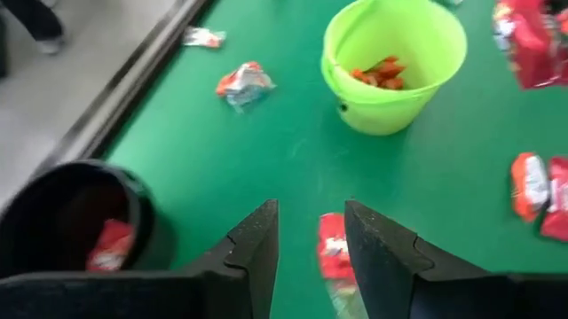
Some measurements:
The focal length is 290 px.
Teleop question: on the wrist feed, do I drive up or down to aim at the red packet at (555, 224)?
Down.
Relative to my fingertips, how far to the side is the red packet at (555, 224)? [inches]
Right by 11.1 inches.
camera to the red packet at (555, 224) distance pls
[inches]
About 12.2 inches.
